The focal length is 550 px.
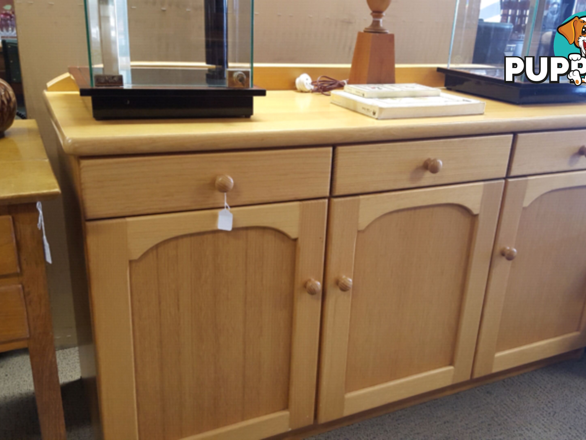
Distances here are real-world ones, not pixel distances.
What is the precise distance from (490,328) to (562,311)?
0.89 feet

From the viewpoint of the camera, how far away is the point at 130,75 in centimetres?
101

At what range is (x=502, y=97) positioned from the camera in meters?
1.37

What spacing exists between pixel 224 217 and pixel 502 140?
0.64 metres

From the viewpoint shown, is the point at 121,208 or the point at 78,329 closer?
the point at 121,208

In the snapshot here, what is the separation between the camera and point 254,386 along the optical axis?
1.16 meters

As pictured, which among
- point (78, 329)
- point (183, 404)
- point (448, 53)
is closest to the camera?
point (183, 404)

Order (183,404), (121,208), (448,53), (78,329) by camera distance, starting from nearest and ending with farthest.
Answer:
1. (121,208)
2. (183,404)
3. (78,329)
4. (448,53)

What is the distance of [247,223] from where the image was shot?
3.30 feet

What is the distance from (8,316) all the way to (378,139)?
0.71 metres

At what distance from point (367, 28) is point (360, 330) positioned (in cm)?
74

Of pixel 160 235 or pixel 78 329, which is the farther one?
pixel 78 329

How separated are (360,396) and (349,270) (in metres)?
0.34

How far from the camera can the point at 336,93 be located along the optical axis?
49.1 inches

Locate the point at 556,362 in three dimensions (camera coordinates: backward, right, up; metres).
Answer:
(-1.64, 0.80, -0.43)

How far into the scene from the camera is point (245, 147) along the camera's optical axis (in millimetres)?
957

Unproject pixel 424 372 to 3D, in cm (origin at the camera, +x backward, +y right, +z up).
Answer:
(-136, 33, -38)

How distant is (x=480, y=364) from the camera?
1.42 m

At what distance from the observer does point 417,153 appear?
1.11m

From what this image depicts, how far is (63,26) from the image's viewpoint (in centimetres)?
128

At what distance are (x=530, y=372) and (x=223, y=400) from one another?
96 centimetres

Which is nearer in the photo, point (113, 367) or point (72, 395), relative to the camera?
point (113, 367)

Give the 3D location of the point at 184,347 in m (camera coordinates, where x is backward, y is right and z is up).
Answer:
(-1.06, -0.21, -0.25)
